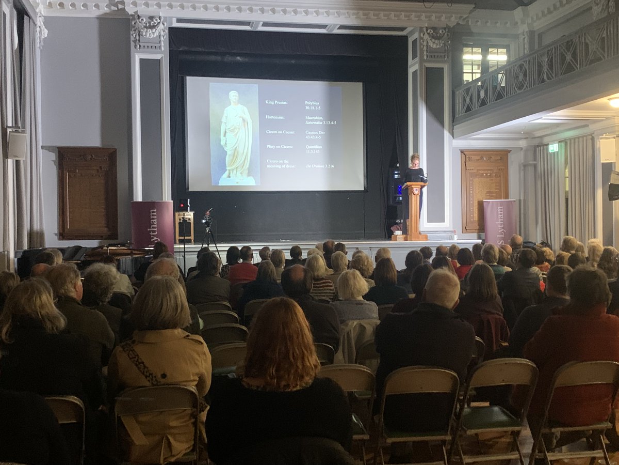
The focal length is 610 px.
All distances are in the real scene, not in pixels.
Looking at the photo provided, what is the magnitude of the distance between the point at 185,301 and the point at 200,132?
9690mm

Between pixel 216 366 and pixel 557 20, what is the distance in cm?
1106

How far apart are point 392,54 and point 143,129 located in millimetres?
5279

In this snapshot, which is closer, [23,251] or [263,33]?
[23,251]

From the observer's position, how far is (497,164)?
1284cm

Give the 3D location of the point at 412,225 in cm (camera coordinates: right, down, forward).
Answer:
(189, -14, 1120)

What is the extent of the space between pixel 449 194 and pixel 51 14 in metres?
8.22

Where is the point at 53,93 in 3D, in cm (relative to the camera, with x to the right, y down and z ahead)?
(-465, -252, 1115)

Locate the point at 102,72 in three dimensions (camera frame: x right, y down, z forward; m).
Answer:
(-3.83, -2.96, 11.35)

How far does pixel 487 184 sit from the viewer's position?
42.0ft

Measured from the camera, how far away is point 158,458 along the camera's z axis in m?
2.66

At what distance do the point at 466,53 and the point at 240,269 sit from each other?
8.98 metres

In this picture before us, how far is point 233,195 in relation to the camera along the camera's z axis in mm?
12500

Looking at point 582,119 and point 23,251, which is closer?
point 23,251

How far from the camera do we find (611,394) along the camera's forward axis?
10.0 feet

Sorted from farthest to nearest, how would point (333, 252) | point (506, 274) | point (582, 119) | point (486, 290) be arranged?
point (582, 119)
point (333, 252)
point (506, 274)
point (486, 290)

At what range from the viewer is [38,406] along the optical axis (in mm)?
2064

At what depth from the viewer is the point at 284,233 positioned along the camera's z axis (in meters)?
12.7

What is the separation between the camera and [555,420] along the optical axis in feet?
10.2

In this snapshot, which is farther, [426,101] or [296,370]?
[426,101]

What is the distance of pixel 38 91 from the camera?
10906 millimetres

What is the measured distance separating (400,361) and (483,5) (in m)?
11.2

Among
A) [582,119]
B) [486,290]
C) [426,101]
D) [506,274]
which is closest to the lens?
[486,290]
